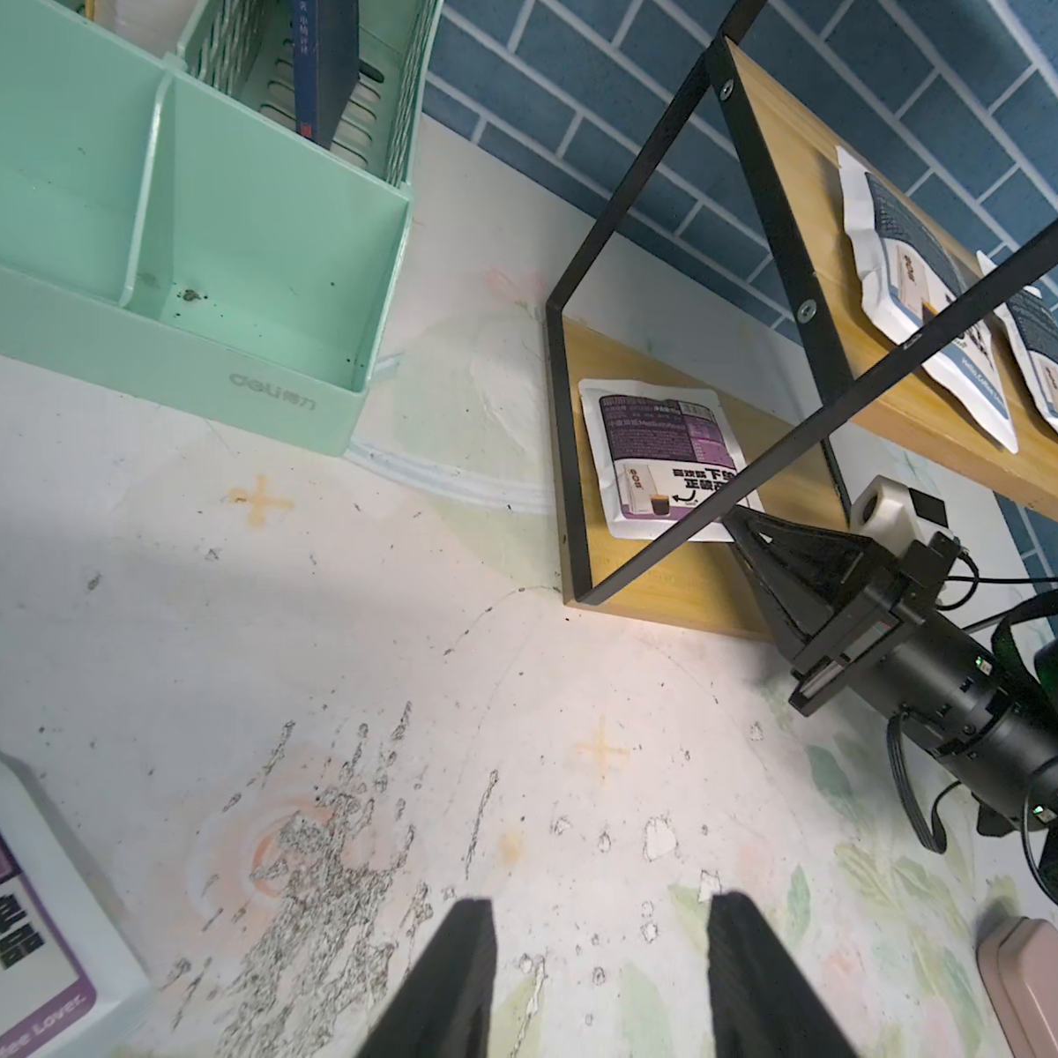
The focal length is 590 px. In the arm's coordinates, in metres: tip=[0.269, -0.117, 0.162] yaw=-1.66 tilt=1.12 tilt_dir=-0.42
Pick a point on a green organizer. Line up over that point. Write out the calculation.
Green organizer: pixel (28, 196)
Where the gripper would land: (350, 932)
Offset right in the picture: about -0.168 m
Offset up in the picture: about 0.220 m
Picture right, in the arm's axes = (cos(yaw), sin(yaw)) = (cos(-1.66), sin(-1.66)) = (-0.089, -0.996)
Picture up, in the arm's axes = (-sin(yaw), cos(yaw)) = (0.996, -0.089)
Move = offset right * picture right + offset up * picture up = -0.168 * (-0.089, -0.996) + 0.220 * (0.996, -0.089) = (0.234, 0.148) m
Goal = tip + move = (0.269, -0.117) + (0.234, 0.148) = (0.503, 0.031) m
Distance to move = sqrt(0.234^2 + 0.148^2) = 0.277 m
Lined up before moving (within 0.02 m)? 0.277 >= 0.02, so no
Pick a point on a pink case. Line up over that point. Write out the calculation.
Pink case: pixel (1039, 997)
Where the gripper would land: (350, 932)
Offset right in the picture: about 0.408 m
Offset up in the picture: about -0.030 m
Picture right, in the arm's axes = (cos(yaw), sin(yaw)) = (cos(-1.66), sin(-1.66)) = (-0.089, -0.996)
Picture up, in the arm's axes = (-sin(yaw), cos(yaw)) = (0.996, -0.089)
Move = offset right * picture right + offset up * picture up = 0.408 * (-0.089, -0.996) + (-0.030) * (0.996, -0.089) = (-0.066, -0.404) m
Goal = tip + move = (0.269, -0.117) + (-0.066, -0.404) = (0.203, -0.521) m
Distance to move = sqrt((-0.066)^2 + (-0.404)^2) = 0.409 m
Lined up before moving (within 0.02 m)? 0.409 >= 0.02, so no
